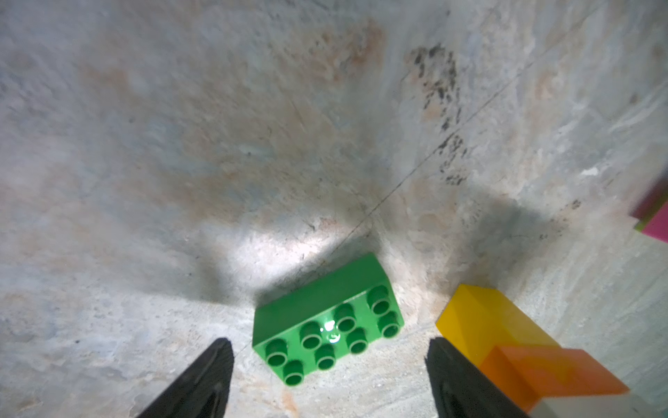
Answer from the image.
[request] Tell the distance of the fingers tips to the orange brick @ x=542, y=373. Tell me briefly.
[reply] Around 8.4cm, I'd say.
[request] How far to go forward till I'm level with the dark green brick @ x=327, y=322? Tell me briefly.
[reply] The dark green brick @ x=327, y=322 is 0.9cm ahead.
[request] Report fingertip-to-yellow brick @ x=470, y=318 range. Tell me briefly.
[reply] Something like 8.1cm.
[request] How far left/right must the TCP travel to sit in line with the dark green brick @ x=327, y=322? Tell me briefly.
[reply] I'd say 0.1cm left.
